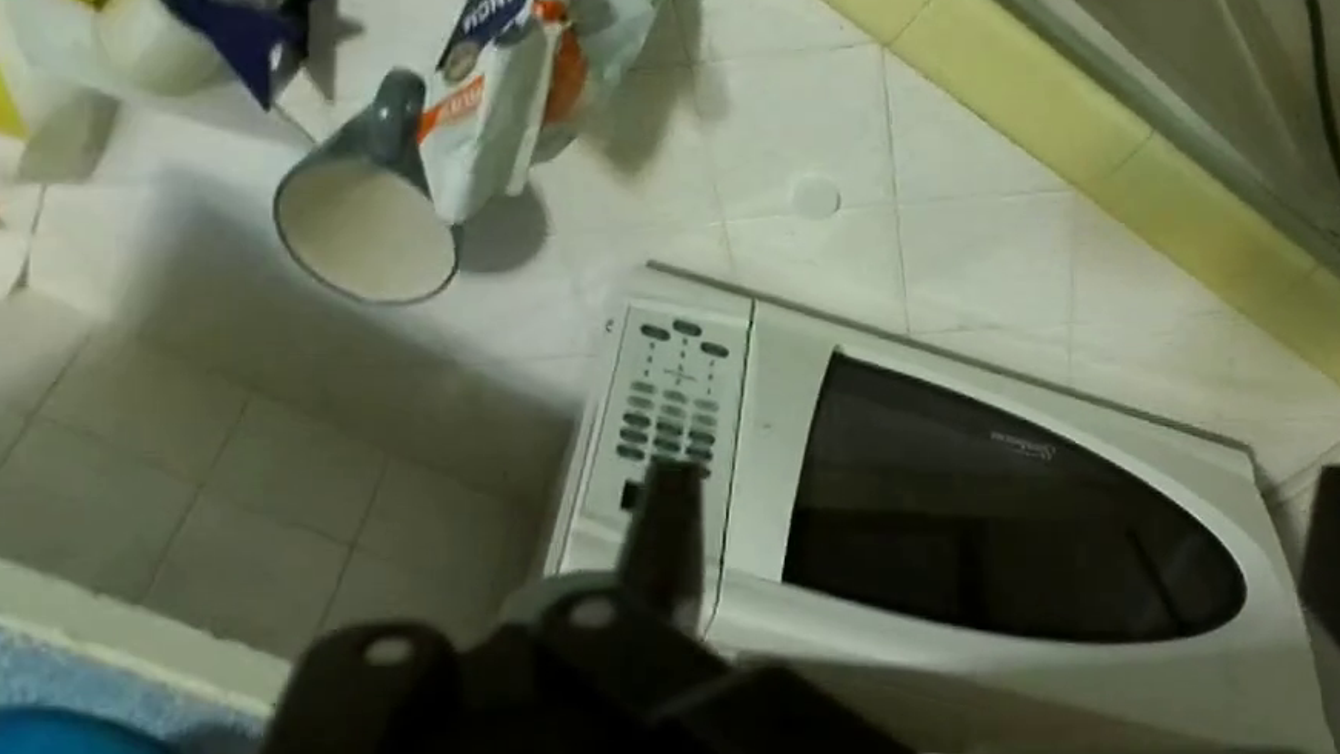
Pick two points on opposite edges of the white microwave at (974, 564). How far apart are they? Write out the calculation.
Real size ≈ 46.4 cm
Edge pixels: (573, 441), (1313, 668)
Apparent size = √((1313 − 573)² + (668 − 441)²) = 774 px
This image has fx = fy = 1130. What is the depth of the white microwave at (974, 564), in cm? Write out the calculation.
Distance = focal length × real size ÷ apparent size = 1130 × 46.4 ÷ 774 = 67.7 cm
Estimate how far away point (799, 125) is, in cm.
65.1
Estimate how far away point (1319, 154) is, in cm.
92.7
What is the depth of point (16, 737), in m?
0.424
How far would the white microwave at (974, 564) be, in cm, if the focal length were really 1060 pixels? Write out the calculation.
Distance = focal length × real size ÷ apparent size = 1060 × 46.4 ÷ 774 = 63.5 cm
